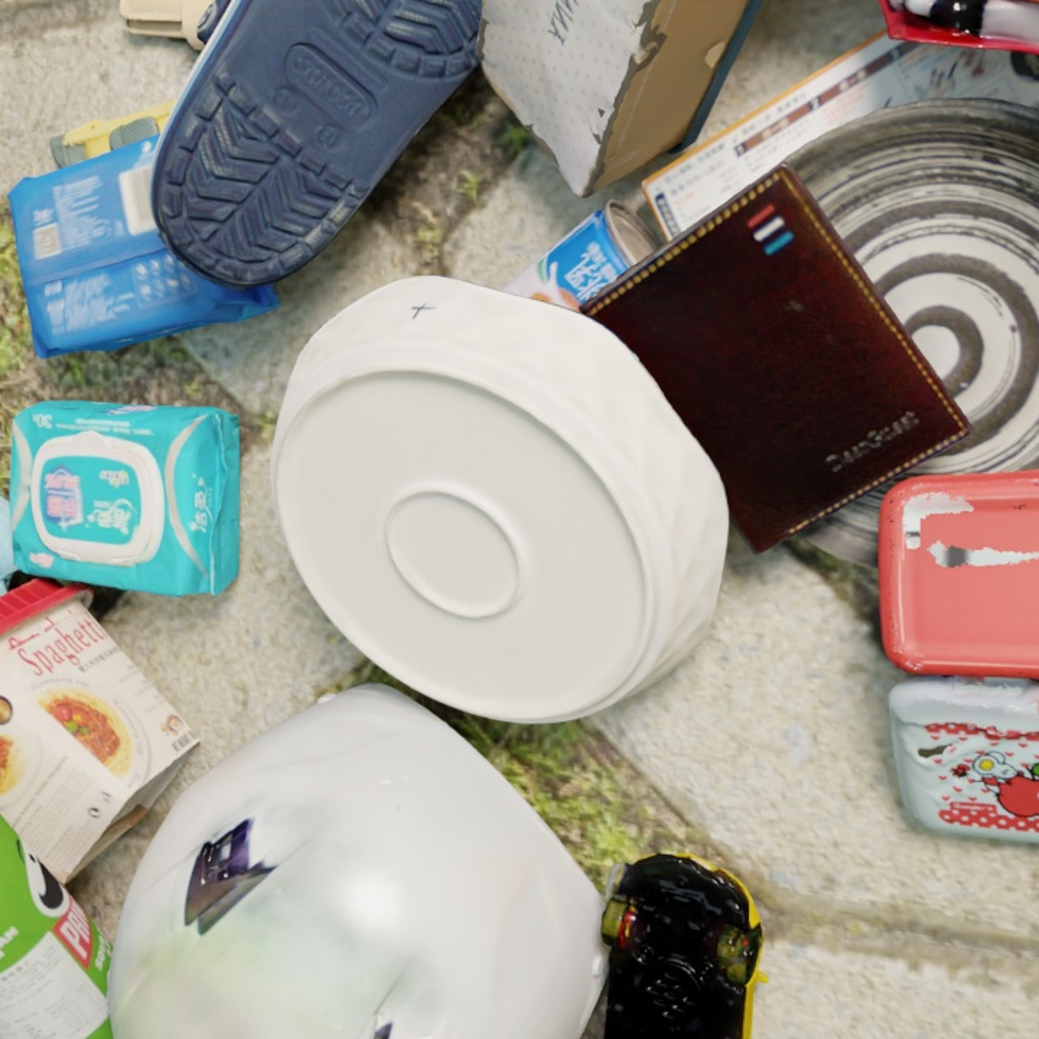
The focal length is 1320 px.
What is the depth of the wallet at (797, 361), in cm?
49.2
